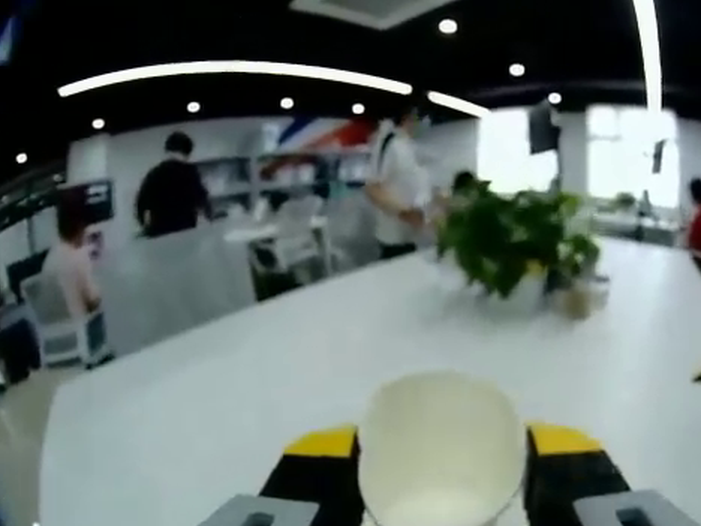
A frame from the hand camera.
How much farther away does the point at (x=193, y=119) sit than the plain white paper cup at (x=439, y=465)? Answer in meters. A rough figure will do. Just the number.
4.1
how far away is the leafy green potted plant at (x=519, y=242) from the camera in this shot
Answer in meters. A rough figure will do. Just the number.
0.6
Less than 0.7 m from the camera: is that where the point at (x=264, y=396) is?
Yes
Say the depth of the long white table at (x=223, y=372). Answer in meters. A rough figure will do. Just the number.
0.6
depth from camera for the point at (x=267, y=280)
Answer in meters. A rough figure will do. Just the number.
2.7
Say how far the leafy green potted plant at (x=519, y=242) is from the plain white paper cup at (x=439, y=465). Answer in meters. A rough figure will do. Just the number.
0.6
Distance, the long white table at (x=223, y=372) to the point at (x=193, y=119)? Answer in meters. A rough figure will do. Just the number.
4.9
